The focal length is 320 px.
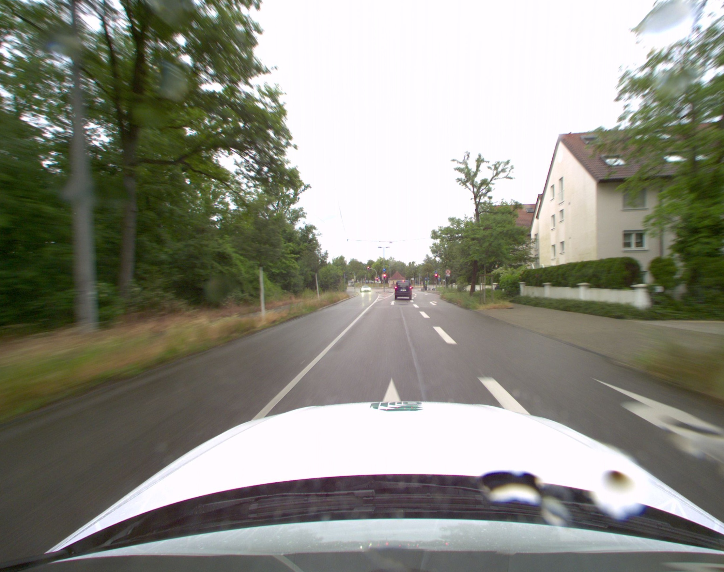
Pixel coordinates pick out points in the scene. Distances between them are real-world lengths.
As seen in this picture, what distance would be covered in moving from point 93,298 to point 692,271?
71.5ft

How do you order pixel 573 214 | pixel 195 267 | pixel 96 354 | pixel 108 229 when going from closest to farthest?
pixel 96 354, pixel 108 229, pixel 195 267, pixel 573 214

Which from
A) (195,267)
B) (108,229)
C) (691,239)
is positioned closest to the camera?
(691,239)

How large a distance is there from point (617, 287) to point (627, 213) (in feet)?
31.9

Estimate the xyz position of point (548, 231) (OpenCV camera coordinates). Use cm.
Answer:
(1775, -509, 2831)

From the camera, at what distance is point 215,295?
788 inches

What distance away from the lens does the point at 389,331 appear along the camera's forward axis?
9.68m

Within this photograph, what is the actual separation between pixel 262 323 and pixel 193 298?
9523 millimetres

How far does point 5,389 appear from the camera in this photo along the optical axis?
4.81m

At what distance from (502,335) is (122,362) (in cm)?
886

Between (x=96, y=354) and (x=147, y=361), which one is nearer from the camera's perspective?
(x=96, y=354)

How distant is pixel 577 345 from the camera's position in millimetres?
7285

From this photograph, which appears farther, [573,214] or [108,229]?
[573,214]

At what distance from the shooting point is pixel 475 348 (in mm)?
7053

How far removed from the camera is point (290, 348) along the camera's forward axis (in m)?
7.82

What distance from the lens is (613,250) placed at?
62.9 ft

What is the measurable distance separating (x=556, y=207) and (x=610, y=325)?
20752mm

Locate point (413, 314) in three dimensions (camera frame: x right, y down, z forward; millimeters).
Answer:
(2540, 1352, 14955)

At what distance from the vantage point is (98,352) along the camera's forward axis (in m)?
5.64

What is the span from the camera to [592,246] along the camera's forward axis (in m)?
20.2

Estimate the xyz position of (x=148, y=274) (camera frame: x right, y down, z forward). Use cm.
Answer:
(-1098, -61, 1767)

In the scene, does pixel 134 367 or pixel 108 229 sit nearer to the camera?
pixel 134 367

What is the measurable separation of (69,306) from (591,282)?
21.7 metres
